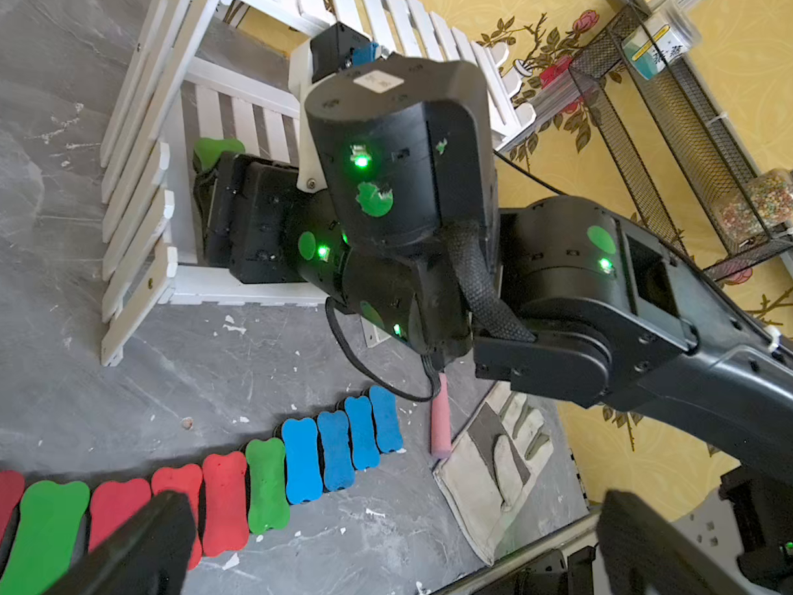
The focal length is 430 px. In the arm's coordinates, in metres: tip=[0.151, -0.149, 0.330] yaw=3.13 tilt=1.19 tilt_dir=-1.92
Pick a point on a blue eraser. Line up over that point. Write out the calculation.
Blue eraser: at (297, 429)
Spot straight below the gripper: (90, 565)
Error right in the picture ≈ 0.142 m
Error up in the picture ≈ 0.109 m
Picture right, in the arm's axes = (cos(yaw), sin(yaw)) = (cos(3.13), sin(3.13)) = (-1.000, 0.012)
Picture up, in the arm's axes = (-sin(yaw), cos(yaw)) = (-0.012, -1.000)
Move = error right × picture right + error up × picture up = 0.142 × (-1.000, 0.012) + 0.109 × (-0.012, -1.000) = (-0.143, -0.107) m
Goal = tip + move = (0.151, -0.149) + (-0.143, -0.107) = (0.008, -0.256) m
Length of the move = √((-0.143)² + (-0.107)²) = 0.179 m
Already lined up (within 0.02 m)? 0.179 ≥ 0.02, so no
